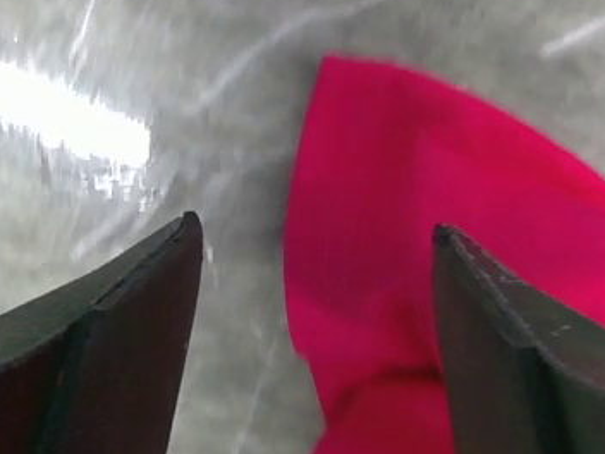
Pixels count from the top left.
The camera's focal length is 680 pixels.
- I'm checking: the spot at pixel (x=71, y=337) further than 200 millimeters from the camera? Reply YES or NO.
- NO
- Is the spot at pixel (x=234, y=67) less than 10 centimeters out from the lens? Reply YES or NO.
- NO
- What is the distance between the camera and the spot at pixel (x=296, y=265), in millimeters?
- Approximately 199 millimeters.
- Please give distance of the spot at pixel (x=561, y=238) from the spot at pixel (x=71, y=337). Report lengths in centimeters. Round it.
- approx 14 centimeters
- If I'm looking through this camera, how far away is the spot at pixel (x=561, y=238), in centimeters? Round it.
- Depth: 18 centimeters.
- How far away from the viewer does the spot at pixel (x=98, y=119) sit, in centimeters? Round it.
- It's roughly 19 centimeters from the lens.
